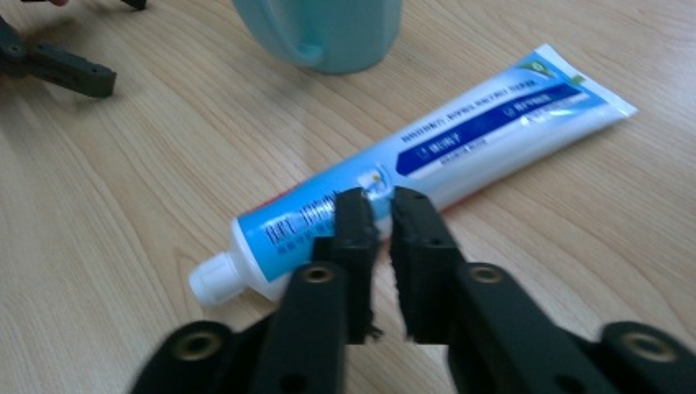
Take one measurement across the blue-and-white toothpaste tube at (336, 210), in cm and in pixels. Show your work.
Actual span ≈ 21.5 cm
Endpoints: (191, 286), (590, 78)
Span in the image = sqrt((590 - 191)^2 + (286 - 78)^2) = 450 px
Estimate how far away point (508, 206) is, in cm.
16.3
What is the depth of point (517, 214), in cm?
16.0
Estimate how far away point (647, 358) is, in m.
0.05
